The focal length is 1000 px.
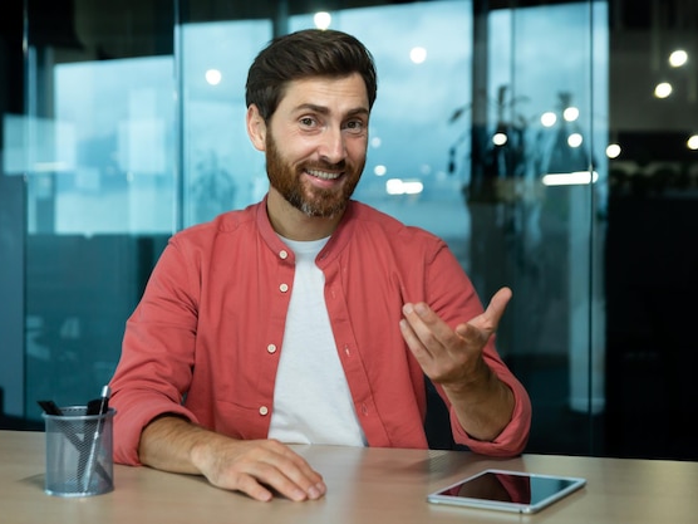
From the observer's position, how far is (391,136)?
14.8 ft

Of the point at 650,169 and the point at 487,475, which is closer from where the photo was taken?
the point at 487,475

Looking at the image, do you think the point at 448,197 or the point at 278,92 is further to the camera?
the point at 448,197

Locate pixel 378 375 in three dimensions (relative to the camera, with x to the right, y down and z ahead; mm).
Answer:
(63, 242, 2136)

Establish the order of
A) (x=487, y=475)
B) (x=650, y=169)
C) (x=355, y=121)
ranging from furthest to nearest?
(x=650, y=169) → (x=355, y=121) → (x=487, y=475)

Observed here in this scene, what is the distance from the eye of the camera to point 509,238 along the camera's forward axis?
4402mm

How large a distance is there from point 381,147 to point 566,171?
83 centimetres

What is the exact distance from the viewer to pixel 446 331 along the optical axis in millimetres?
1549

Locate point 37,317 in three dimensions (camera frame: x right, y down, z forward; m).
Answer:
(-1.55, 0.27, 4.93)

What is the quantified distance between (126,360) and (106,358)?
301 centimetres

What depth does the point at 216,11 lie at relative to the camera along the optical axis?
185 inches

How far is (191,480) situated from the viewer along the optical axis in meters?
1.57

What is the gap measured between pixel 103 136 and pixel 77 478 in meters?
3.54

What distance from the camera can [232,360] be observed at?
213 centimetres

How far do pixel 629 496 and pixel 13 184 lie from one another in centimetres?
409

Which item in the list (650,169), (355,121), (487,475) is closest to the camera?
(487,475)

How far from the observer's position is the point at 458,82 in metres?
4.42

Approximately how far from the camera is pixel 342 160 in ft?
7.04

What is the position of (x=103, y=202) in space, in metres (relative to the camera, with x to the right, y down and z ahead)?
(-1.19, -0.29, 4.80)

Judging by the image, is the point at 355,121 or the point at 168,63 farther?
the point at 168,63

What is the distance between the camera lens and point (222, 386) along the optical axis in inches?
84.0

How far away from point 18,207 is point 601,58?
2.86 metres

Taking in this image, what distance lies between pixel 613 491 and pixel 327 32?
3.90ft
